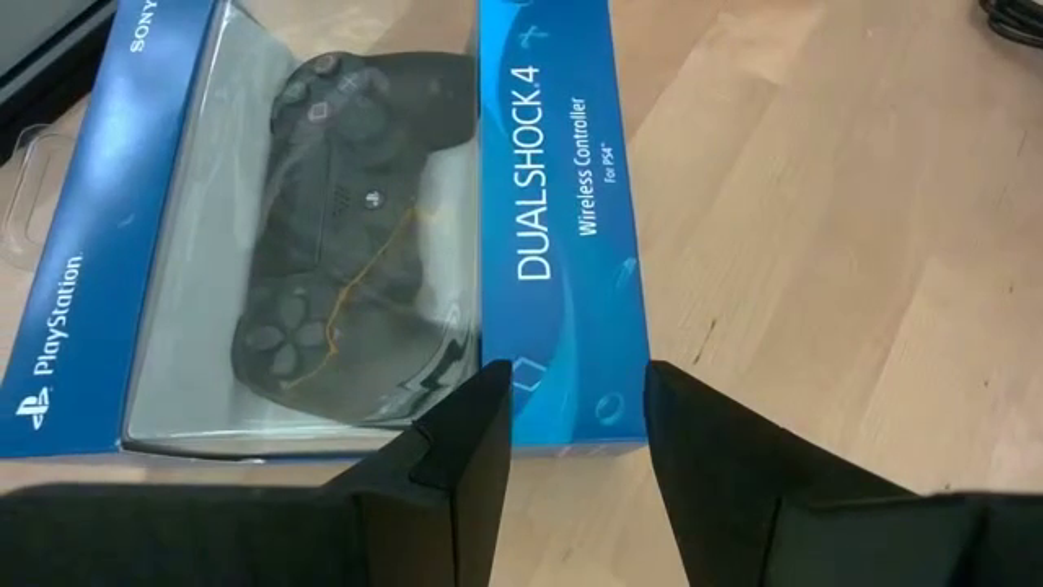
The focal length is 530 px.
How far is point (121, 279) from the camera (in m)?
0.157
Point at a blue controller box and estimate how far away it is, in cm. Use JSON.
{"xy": [564, 212], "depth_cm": 16.4}
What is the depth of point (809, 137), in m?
0.255
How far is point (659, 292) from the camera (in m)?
0.227
